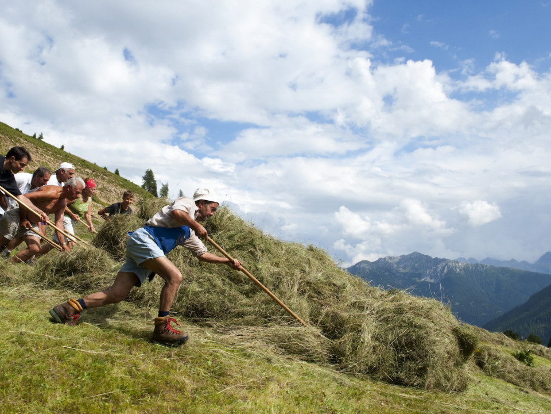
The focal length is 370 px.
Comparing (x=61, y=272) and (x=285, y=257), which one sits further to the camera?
(x=285, y=257)

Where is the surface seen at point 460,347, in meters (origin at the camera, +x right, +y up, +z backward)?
(2.17, -1.67, -4.58)

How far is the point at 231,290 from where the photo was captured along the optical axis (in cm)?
493

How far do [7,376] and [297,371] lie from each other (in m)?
2.38

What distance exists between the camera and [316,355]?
13.5 feet

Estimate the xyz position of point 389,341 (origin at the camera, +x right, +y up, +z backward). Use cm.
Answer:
(126, -150, -424)

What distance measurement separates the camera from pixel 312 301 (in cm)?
522

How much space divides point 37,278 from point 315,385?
3.81 meters

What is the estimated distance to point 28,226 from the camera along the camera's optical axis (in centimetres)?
518

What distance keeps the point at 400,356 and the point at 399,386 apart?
30 cm

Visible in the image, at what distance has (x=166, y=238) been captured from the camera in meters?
3.73

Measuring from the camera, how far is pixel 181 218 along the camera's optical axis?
3568mm

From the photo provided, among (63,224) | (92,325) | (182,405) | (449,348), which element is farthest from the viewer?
(63,224)

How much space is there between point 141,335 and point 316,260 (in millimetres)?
3755

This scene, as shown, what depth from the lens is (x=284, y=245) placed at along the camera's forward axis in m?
6.79

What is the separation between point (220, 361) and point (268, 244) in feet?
10.5

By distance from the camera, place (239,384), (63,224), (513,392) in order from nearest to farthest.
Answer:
(239,384), (513,392), (63,224)

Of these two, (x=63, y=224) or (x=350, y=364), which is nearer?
(x=350, y=364)

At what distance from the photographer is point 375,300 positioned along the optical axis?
16.5 ft

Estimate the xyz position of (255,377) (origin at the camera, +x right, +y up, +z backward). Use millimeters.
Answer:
(-181, -1452, -3123)

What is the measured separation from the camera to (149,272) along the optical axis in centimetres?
384

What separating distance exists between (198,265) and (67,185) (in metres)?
2.33

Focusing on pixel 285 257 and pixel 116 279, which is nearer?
pixel 116 279
